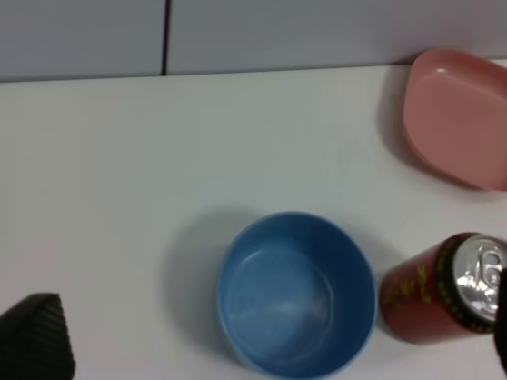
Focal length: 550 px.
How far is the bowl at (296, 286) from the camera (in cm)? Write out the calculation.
True span ≈ 11.2 cm
Edge pixels: (217, 295), (376, 295)
Span in pixels = 376 - 217 = 159 px
Depth = focal length · true span / span in pixels = 550 · 11.2 / 159 = 38.7 cm
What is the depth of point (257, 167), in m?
0.45
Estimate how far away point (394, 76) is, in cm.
53.5
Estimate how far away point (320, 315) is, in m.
0.41
